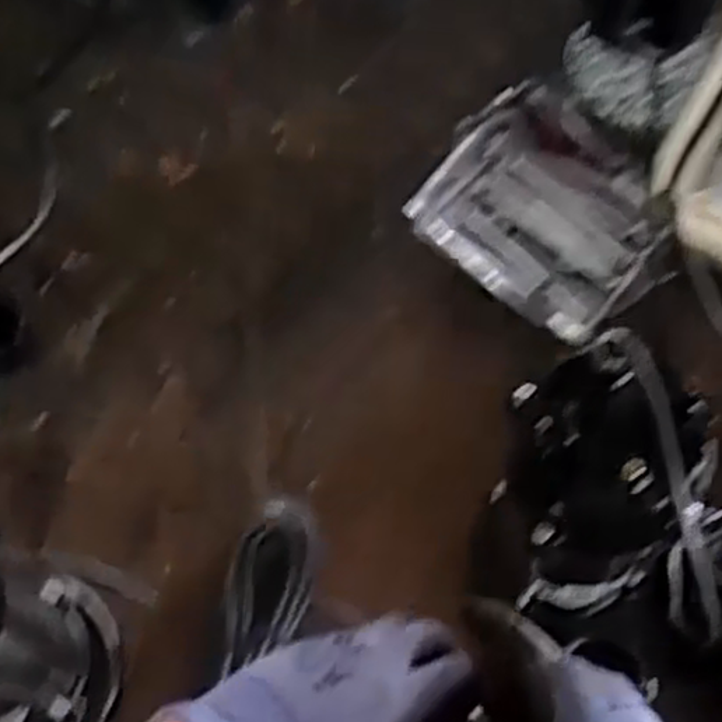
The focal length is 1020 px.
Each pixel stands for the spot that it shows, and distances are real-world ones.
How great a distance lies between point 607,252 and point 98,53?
0.47m

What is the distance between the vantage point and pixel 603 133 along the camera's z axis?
0.84 metres

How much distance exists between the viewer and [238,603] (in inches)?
25.89

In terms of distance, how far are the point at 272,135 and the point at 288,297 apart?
0.501 feet

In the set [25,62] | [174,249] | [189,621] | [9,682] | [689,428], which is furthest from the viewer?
[25,62]

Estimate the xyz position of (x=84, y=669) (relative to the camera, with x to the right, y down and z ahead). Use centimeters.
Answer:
(-17.1, 19.0, 62.6)

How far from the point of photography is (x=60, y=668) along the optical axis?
620 millimetres

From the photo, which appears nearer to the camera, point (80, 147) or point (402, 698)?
point (402, 698)

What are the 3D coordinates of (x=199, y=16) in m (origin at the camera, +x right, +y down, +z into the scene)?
(-0.136, -0.292, 0.923)

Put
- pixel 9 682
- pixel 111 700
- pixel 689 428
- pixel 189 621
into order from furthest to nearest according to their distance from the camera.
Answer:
1. pixel 189 621
2. pixel 111 700
3. pixel 9 682
4. pixel 689 428

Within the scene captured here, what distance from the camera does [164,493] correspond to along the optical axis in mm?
741

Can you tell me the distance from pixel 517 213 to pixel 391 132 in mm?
130

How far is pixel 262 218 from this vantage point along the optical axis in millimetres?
845

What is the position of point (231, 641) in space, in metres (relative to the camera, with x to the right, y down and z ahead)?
(-0.084, 0.182, 0.655)

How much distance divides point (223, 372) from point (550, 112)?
1.090 feet

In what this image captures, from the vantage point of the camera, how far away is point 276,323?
80.6 centimetres

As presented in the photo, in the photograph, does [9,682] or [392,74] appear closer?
[9,682]

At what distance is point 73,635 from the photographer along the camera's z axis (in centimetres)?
63.0

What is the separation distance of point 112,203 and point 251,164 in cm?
11.5

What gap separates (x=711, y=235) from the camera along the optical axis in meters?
0.74

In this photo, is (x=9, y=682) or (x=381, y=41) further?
(x=381, y=41)

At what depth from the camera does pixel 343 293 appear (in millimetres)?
812
